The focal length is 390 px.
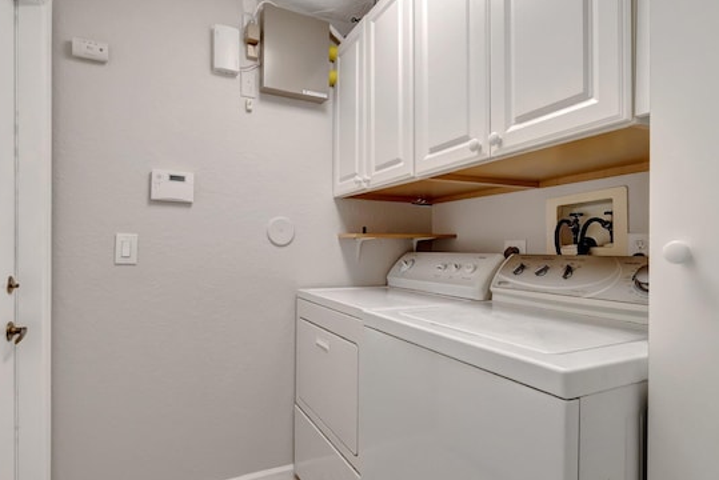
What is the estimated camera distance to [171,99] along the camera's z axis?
5.80 ft

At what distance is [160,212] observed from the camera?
174cm

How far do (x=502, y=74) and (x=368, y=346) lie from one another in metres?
0.92

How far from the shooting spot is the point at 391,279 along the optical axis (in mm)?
2232

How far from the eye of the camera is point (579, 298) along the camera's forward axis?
1234 millimetres

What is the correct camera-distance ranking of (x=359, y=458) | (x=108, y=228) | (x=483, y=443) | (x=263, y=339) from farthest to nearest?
(x=263, y=339), (x=108, y=228), (x=359, y=458), (x=483, y=443)

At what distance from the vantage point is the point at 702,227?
0.67 meters

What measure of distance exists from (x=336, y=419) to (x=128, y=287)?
106 cm

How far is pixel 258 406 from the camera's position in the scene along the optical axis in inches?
75.7

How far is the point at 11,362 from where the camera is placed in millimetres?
1296

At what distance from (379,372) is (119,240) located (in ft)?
4.12

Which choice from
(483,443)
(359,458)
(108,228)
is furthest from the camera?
(108,228)

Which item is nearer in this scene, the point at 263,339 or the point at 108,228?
the point at 108,228

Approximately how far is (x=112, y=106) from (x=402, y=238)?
1.50 m

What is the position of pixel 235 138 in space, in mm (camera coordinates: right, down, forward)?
(-605, -493, 1903)

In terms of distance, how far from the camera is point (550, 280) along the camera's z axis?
4.48ft

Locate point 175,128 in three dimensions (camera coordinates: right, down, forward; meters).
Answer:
(-0.84, -0.51, 1.77)

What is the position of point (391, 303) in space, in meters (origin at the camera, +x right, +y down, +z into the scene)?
(0.13, 0.26, 1.57)

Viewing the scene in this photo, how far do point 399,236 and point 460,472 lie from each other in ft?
4.26

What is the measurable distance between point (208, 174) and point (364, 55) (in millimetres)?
913

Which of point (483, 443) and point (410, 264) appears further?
point (410, 264)

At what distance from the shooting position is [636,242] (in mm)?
1313
